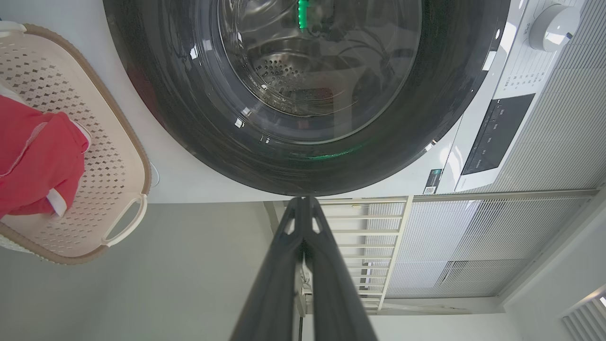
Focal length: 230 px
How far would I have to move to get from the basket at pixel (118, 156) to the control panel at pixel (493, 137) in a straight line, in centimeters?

Straight line: 66.0 centimeters.

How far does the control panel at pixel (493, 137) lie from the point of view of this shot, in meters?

About 0.365 meters.

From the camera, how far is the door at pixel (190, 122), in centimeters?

Looks like 37.2 centimeters.

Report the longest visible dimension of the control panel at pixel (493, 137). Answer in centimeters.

About 13.1 centimeters.

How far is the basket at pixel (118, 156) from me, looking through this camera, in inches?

Roughly 16.9 inches from the viewpoint.

